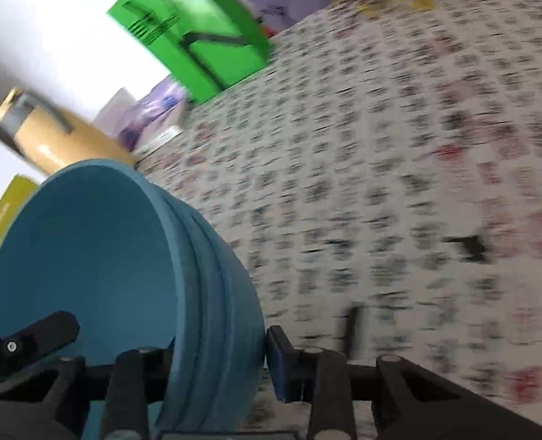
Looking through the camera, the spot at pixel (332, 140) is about 0.36 meters away.
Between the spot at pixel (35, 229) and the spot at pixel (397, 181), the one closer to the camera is the spot at pixel (35, 229).
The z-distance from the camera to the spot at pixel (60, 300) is 0.17 meters.
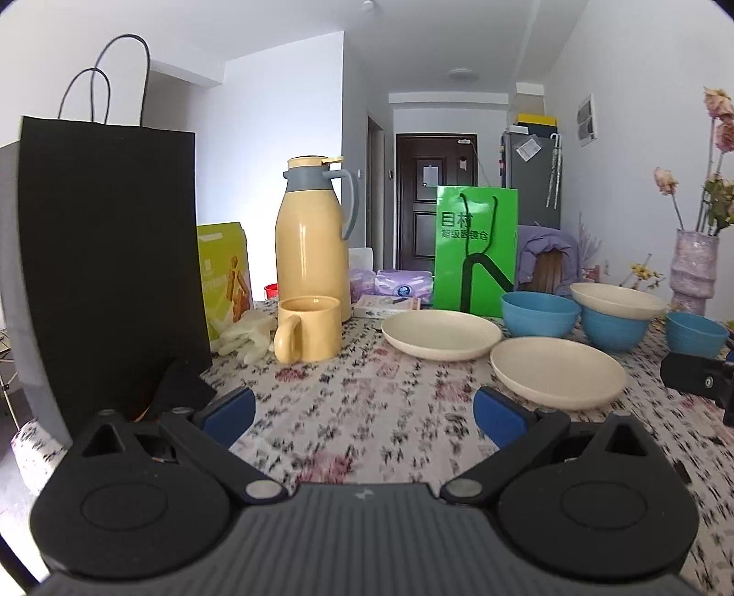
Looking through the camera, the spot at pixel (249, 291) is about 0.64 meters away.
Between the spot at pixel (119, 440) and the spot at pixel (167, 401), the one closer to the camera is the spot at pixel (119, 440).
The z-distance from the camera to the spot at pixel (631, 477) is 0.05 meters.
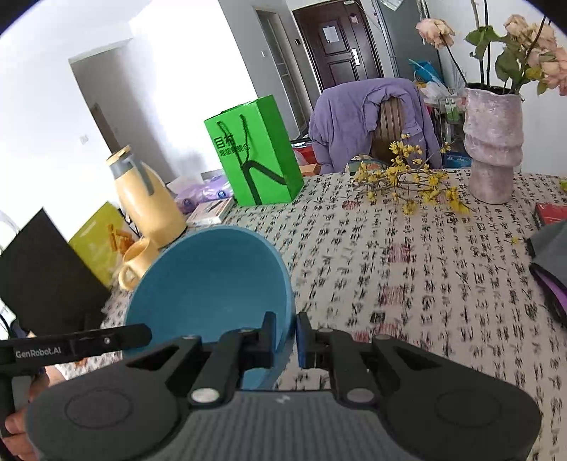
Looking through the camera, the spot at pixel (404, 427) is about 0.04 meters away.
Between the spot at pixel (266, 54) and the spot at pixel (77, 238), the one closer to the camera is the spot at pixel (77, 238).
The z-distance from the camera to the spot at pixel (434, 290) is 0.34 meters.
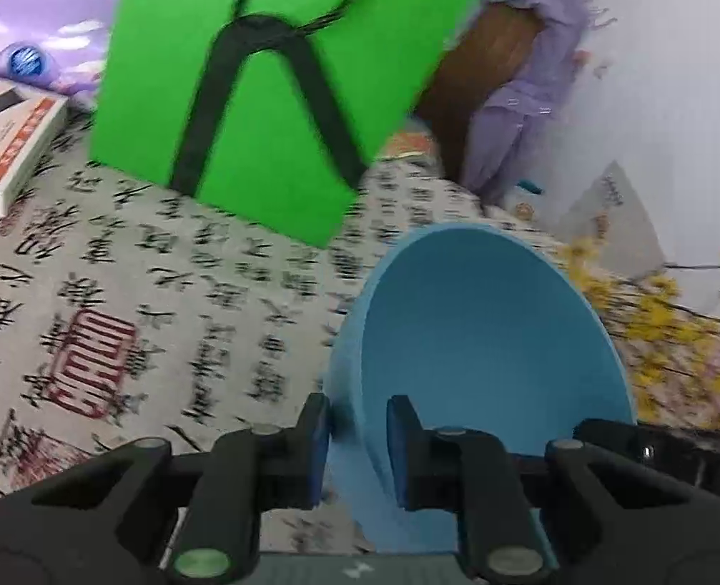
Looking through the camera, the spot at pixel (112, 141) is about 0.29 meters away.
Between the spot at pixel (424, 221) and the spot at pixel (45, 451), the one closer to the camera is the spot at pixel (45, 451).
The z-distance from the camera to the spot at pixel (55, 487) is 0.07 meters.
